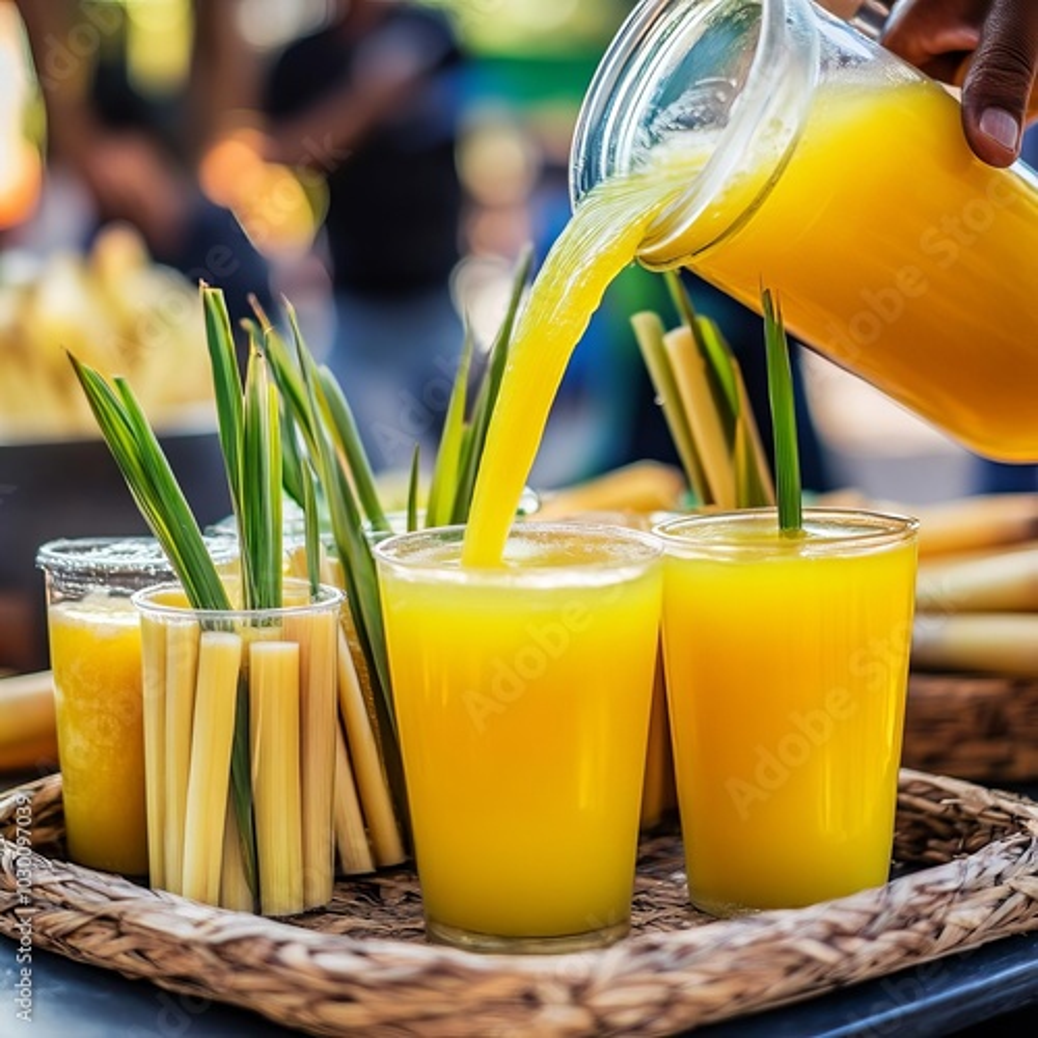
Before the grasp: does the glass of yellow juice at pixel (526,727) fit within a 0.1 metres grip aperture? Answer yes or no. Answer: Yes.
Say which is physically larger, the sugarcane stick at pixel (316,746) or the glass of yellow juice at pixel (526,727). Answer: The glass of yellow juice.
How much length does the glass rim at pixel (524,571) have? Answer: ~0.08 metres.
